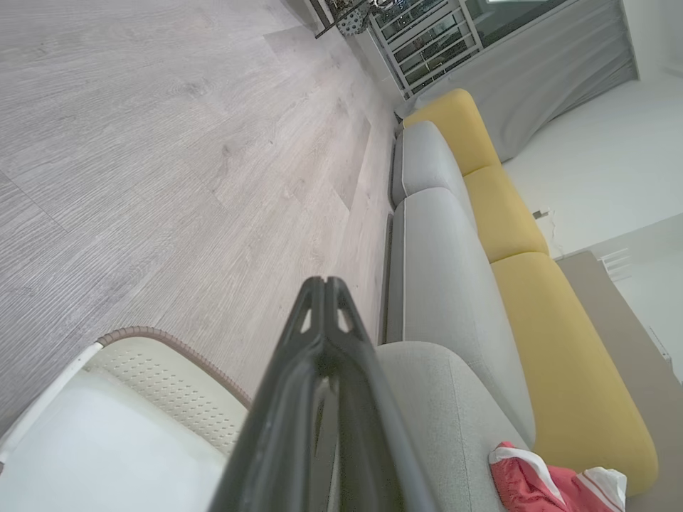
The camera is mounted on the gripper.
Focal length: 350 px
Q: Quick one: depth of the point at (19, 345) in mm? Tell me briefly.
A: 388 mm from the camera.
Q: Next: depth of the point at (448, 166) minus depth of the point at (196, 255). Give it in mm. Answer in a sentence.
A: That's about 1400 mm.
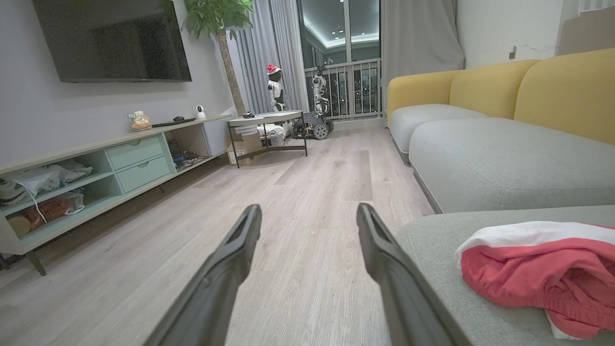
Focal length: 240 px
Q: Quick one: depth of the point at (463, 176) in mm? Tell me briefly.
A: 776 mm from the camera.
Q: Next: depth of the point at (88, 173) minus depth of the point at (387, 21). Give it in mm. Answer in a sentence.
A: That's about -1787 mm.
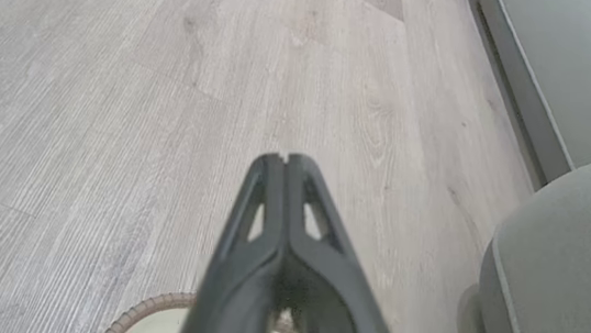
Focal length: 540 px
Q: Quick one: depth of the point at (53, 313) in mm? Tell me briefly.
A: 529 mm from the camera.
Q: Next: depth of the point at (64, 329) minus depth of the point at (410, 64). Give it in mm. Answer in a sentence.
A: That's about -668 mm.
